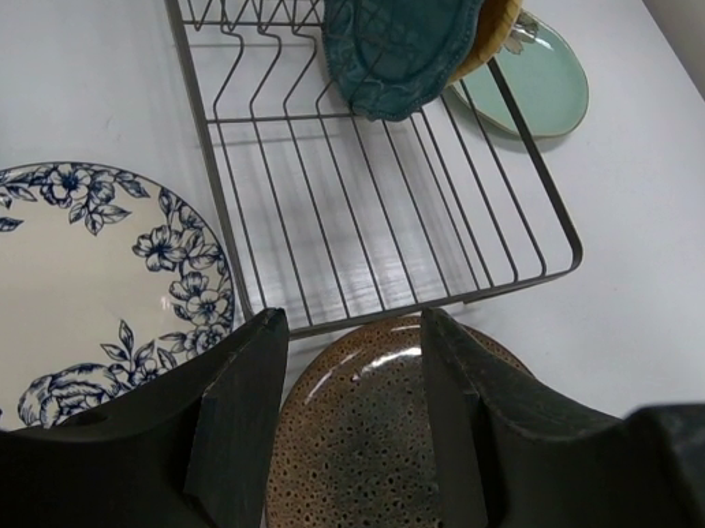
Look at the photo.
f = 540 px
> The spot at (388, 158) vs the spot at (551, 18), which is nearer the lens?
The spot at (388, 158)
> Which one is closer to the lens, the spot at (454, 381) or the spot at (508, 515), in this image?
The spot at (508, 515)
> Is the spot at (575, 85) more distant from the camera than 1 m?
No
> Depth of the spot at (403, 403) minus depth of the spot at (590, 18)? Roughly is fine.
About -0.31 m
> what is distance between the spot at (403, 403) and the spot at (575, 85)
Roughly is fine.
About 0.44 m
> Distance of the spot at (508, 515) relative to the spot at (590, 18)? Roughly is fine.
About 0.81 m
